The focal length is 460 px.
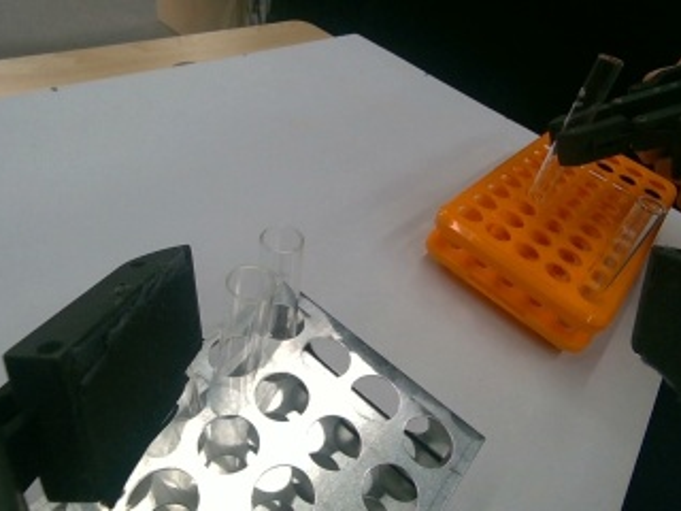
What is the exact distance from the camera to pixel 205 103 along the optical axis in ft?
1.41

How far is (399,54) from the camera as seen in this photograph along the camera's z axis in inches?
51.75

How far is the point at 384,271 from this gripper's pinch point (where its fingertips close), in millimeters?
208

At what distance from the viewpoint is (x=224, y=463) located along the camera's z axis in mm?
141

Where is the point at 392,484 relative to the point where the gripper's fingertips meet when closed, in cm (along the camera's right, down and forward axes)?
(0.0, 6.7, 3.5)

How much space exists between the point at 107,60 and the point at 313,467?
48.8 cm

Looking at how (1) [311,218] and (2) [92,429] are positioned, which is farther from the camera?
(1) [311,218]

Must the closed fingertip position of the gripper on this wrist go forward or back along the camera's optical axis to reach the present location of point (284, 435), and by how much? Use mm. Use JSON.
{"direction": "forward", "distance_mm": 39}

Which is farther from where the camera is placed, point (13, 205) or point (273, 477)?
point (13, 205)

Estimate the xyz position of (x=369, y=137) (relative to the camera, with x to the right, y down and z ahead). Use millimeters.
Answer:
(29, -114, 445)

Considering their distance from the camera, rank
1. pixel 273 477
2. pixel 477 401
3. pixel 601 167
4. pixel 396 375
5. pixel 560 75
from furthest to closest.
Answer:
1. pixel 560 75
2. pixel 601 167
3. pixel 477 401
4. pixel 396 375
5. pixel 273 477

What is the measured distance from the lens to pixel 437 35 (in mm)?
1201

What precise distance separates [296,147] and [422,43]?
1.01 metres

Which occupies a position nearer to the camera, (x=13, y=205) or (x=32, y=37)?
(x=13, y=205)

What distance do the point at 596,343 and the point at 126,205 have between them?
1.096 feet

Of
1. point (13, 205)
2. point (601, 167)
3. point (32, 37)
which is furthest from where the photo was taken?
point (32, 37)

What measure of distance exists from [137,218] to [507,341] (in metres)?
0.26

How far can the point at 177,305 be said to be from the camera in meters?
0.09

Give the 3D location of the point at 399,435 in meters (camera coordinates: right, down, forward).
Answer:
(0.020, 0.062, 0.158)

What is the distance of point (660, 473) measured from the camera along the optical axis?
0.25 metres

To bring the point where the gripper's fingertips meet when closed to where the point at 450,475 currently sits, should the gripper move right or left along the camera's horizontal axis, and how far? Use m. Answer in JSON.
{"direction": "right", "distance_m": 0.020}

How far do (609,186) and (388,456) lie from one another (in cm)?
33.3

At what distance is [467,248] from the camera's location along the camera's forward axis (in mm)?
295

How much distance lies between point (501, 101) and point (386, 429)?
1135 mm

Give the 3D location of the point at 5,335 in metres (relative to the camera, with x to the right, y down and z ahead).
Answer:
(-0.164, 0.039, 0.234)

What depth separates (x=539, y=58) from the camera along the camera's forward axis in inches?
40.27

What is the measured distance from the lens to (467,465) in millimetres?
156
